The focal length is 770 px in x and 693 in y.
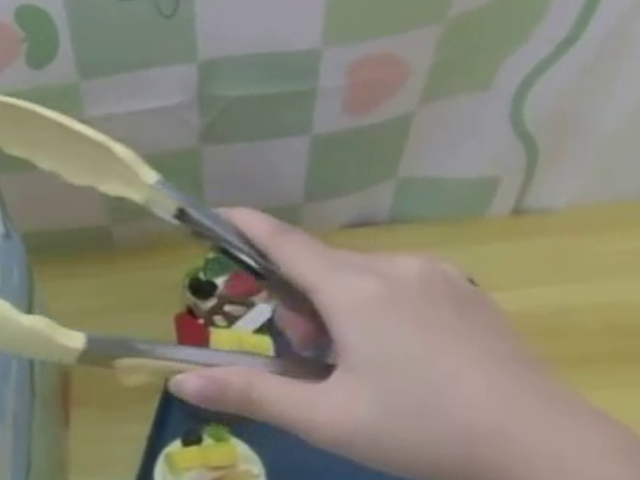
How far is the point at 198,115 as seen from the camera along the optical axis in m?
0.592

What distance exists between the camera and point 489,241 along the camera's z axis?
73.3cm

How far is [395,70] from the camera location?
0.605 m

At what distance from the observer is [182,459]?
0.464m

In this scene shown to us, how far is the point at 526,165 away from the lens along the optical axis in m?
0.716

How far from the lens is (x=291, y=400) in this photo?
0.268 m

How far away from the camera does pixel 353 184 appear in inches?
27.43

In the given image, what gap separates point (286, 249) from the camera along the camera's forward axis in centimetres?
29.3
